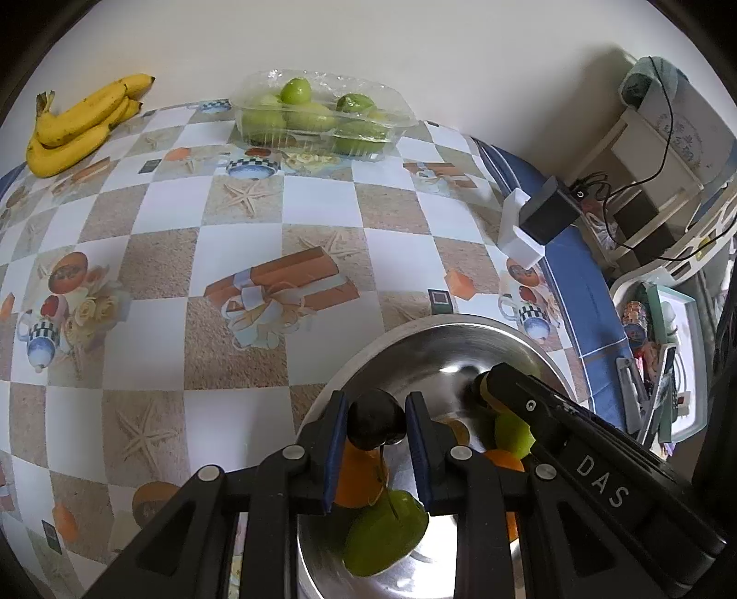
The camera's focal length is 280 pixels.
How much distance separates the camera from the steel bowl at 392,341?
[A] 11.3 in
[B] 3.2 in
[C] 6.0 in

C

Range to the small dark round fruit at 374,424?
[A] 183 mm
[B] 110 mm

B

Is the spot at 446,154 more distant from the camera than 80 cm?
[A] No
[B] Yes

A

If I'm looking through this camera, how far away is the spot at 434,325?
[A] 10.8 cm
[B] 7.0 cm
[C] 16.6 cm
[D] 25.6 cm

C

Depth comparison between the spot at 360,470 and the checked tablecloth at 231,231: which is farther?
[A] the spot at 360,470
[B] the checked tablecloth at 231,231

B

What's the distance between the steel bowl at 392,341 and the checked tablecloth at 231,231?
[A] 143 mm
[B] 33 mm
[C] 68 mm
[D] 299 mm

A

